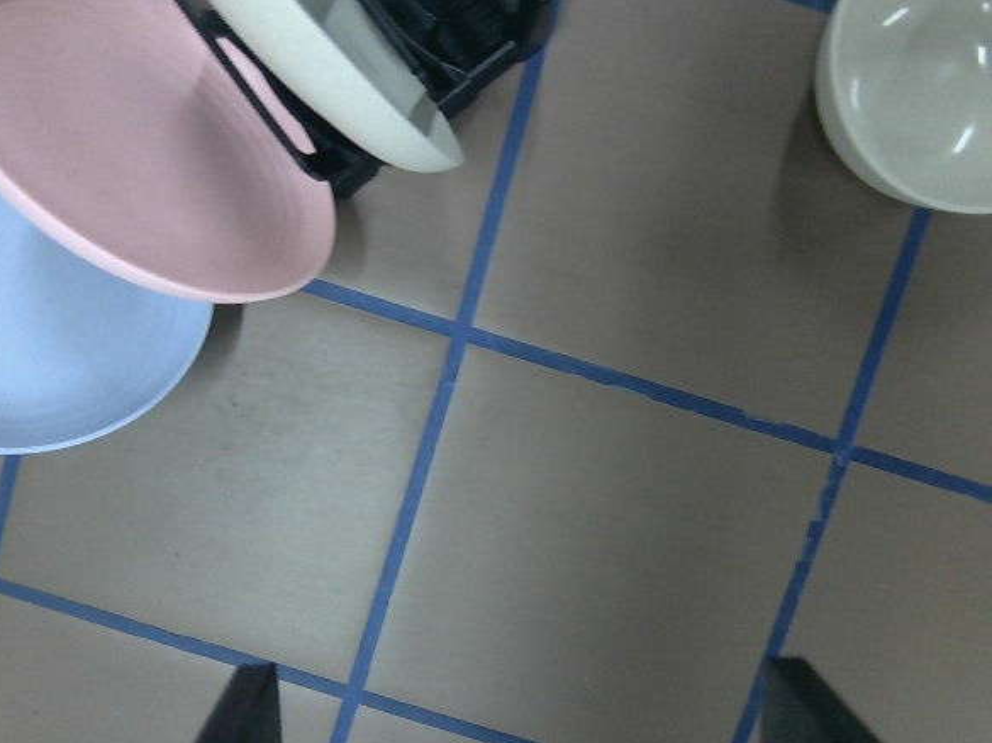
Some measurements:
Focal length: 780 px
The end effector points straight at the plate located at (36, 353) after shifting 246mm to the left and 51mm up.
The estimated depth of the plate located at (36, 353) from the camera is 438mm.
